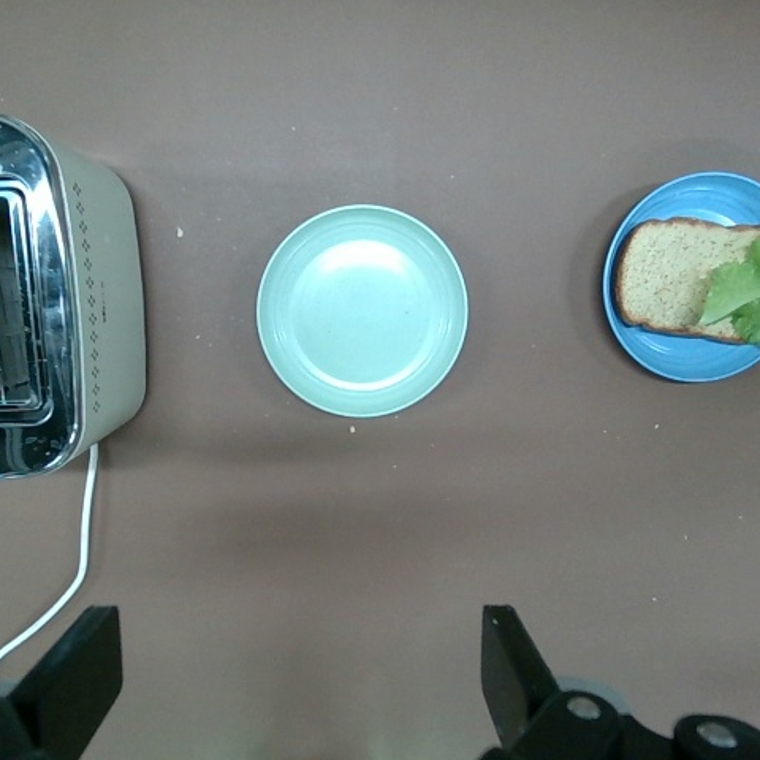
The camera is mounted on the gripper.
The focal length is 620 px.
Taken left-right from the claw, the toaster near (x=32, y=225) is located 19 cm left.
In the eye-in-hand camera, the up/down gap between the gripper's aim and the toaster is 15 cm up.
Along where the gripper points, the separation between its tips and the toaster is 25 cm.
